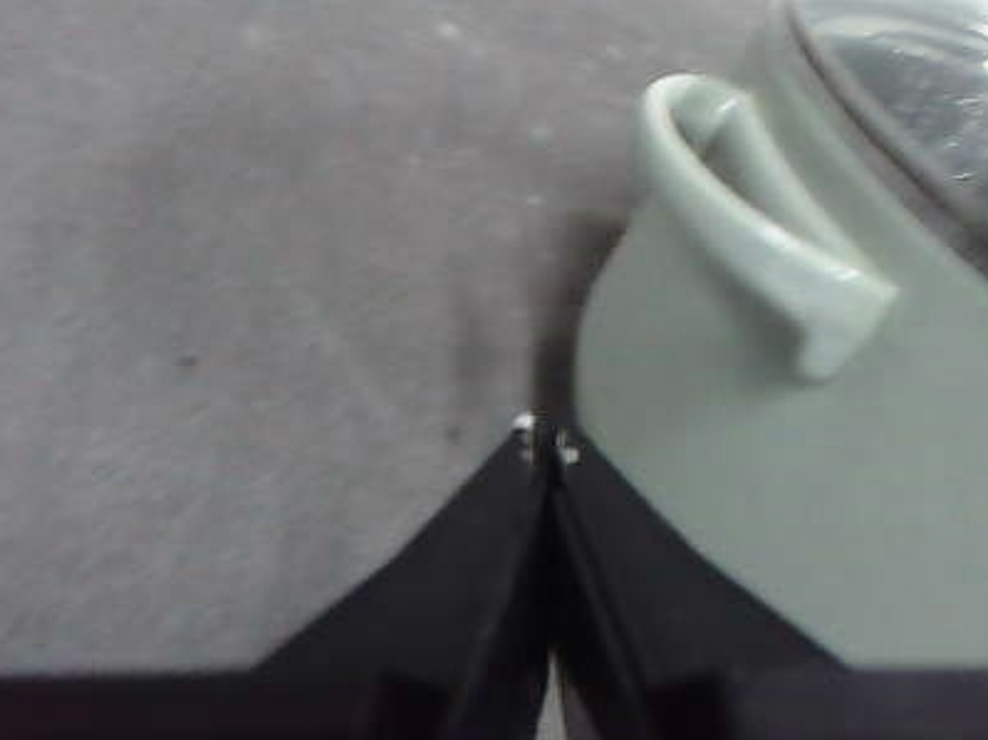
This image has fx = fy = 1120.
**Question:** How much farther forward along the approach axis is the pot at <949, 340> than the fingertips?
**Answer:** 7.3 cm

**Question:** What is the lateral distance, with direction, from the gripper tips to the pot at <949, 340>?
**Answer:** right 7.5 cm

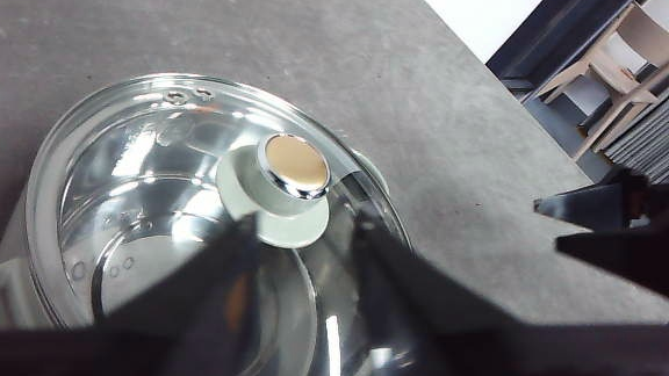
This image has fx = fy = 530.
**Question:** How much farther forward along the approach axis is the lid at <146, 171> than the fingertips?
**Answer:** 20.6 cm

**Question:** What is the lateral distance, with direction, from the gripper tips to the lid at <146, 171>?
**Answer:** left 10.7 cm

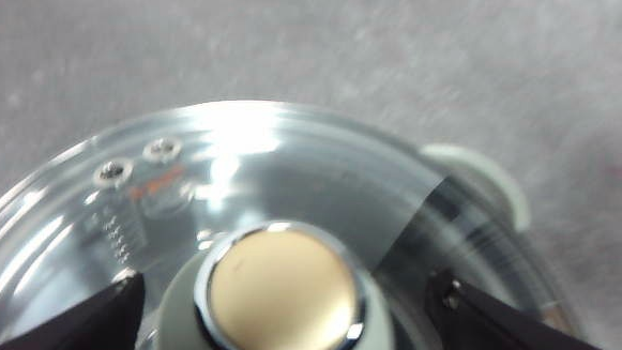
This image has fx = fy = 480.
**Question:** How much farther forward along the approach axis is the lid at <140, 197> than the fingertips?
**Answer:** 8.6 cm

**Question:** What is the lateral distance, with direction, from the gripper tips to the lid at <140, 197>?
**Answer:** left 6.5 cm

